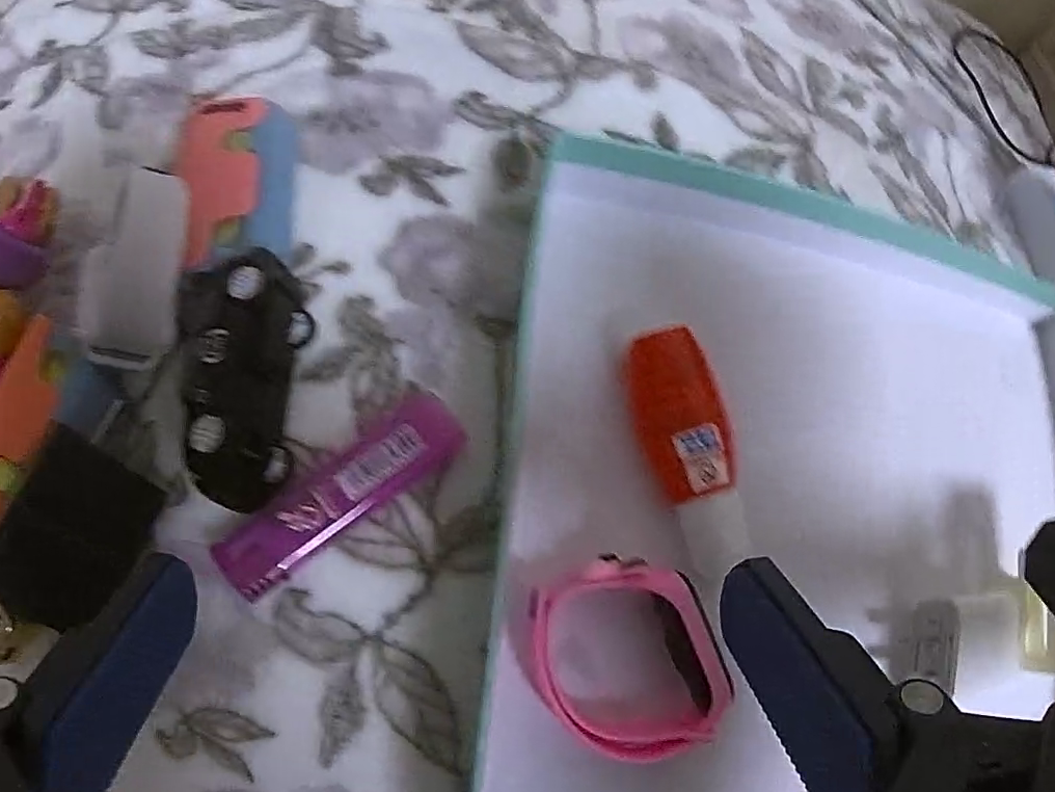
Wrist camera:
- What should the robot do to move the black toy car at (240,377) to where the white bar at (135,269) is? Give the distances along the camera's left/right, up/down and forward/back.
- left: 2.9 cm, up: 2.9 cm, back: 0.8 cm
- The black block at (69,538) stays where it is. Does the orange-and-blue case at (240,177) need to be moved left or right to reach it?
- left
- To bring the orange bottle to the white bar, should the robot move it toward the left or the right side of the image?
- left
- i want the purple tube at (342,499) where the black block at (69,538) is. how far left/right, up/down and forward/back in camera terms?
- left: 6.9 cm, down: 0.8 cm, back: 3.2 cm
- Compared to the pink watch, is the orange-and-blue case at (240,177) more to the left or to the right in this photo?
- left
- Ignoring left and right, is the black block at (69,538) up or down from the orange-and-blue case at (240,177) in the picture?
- down
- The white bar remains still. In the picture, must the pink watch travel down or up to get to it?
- up
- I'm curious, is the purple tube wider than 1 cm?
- yes
